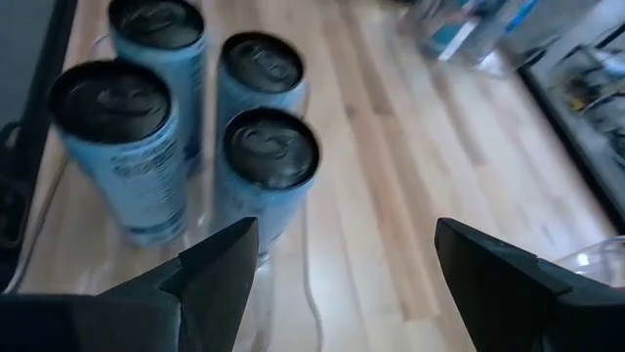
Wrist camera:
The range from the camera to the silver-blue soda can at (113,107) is 0.16 m.
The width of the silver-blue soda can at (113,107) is 0.05 m.
